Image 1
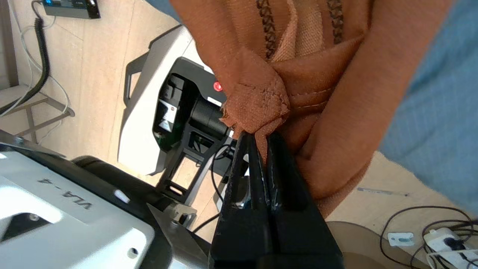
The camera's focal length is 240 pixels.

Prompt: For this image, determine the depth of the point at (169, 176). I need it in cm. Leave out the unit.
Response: 70.7

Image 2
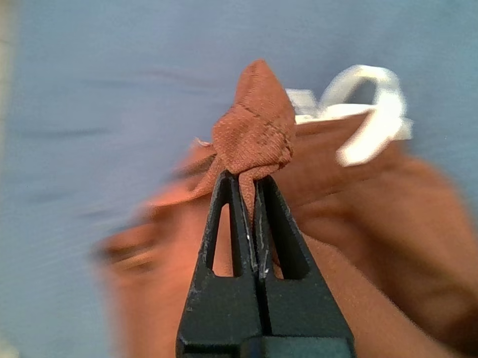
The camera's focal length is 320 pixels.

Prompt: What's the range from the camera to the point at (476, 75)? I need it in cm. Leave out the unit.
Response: 22.5

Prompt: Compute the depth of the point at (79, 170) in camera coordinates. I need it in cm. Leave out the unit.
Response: 29.0

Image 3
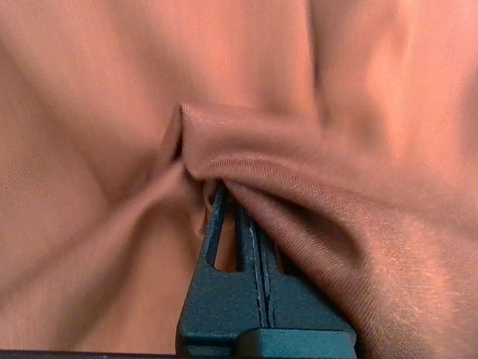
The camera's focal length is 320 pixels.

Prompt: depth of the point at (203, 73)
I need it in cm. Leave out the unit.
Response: 13.7

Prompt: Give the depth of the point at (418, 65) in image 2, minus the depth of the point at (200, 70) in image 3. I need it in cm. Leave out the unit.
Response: 9.7

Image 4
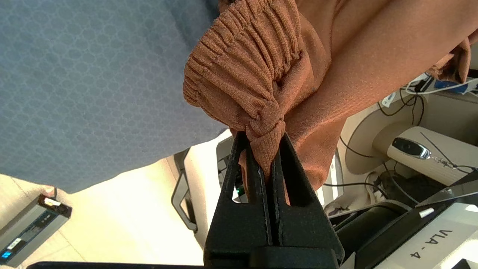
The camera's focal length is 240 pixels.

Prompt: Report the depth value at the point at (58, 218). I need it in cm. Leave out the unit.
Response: 65.5

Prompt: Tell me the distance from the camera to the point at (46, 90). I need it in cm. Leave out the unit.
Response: 16.3

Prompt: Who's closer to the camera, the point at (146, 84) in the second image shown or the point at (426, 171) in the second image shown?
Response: point at (426, 171) in the second image shown

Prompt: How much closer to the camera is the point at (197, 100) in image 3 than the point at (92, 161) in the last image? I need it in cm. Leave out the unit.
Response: 6.7

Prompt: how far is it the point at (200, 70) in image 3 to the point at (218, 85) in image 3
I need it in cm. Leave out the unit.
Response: 1.0

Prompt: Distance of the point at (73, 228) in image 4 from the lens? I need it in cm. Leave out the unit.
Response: 76.0

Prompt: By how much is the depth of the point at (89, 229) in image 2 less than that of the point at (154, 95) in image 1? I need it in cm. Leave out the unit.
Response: 35.9

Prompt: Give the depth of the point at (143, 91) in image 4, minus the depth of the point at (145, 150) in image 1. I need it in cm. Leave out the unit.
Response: -59.4

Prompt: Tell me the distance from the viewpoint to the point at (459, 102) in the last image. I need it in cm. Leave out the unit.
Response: 112.5

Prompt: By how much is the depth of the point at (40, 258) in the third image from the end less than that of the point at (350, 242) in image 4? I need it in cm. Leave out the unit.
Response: 5.7

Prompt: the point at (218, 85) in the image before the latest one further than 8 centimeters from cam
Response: Yes.

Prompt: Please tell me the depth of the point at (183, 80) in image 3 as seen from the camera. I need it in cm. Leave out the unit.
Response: 13.5

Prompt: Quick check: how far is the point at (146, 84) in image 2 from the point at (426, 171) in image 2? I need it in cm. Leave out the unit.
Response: 22.7

